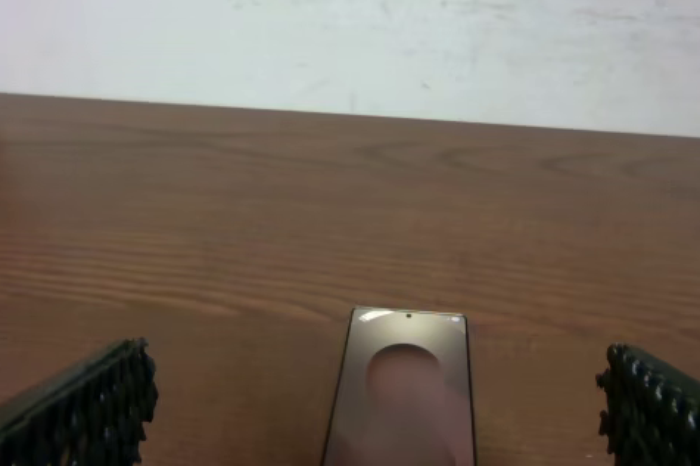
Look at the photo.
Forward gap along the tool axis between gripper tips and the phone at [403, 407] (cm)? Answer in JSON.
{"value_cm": 11.5}

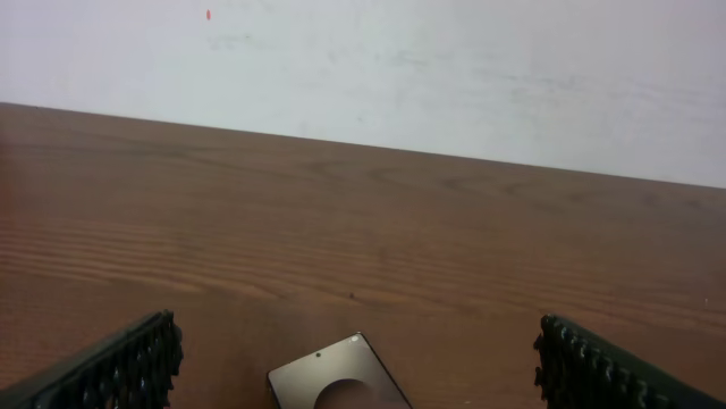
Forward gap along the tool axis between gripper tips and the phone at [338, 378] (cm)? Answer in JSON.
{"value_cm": 9.9}

